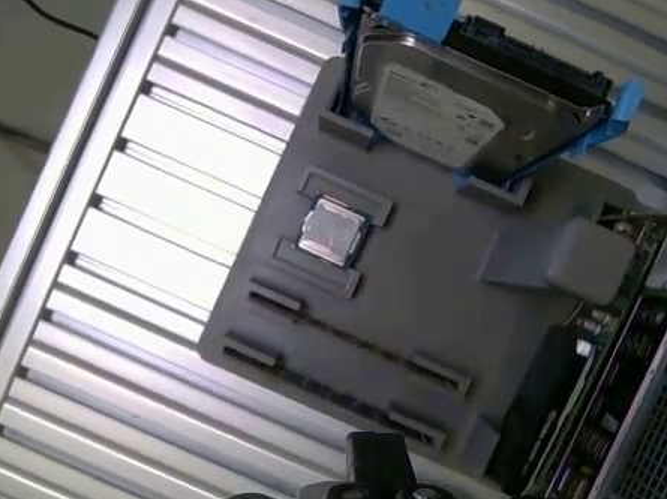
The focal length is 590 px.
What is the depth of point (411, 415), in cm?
36.6
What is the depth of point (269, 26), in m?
0.374
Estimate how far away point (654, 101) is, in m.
0.375
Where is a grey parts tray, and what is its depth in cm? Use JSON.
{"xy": [357, 310], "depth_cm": 36.7}
